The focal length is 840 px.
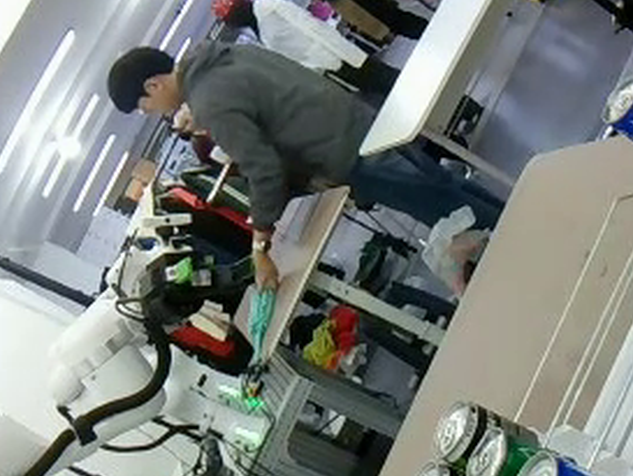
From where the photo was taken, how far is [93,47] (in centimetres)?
554.5

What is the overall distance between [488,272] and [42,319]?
3.70m

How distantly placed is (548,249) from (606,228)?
12.9cm

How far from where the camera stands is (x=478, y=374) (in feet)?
3.44

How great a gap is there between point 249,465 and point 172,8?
3.66m

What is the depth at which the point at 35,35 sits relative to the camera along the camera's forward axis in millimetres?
4790

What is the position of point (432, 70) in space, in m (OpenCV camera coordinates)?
(0.303, -0.457, 2.254)

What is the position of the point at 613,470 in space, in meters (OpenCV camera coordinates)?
(0.247, 0.192, 0.656)

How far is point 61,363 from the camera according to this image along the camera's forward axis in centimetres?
117.2

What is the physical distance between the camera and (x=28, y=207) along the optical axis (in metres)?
5.66

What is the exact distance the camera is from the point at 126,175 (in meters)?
6.22

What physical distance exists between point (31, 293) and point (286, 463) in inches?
108.23

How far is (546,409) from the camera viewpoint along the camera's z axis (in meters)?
0.84

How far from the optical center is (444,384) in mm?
1133

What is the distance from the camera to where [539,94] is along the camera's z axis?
3848 mm

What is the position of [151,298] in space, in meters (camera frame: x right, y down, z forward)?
(-0.226, 0.078, 1.139)
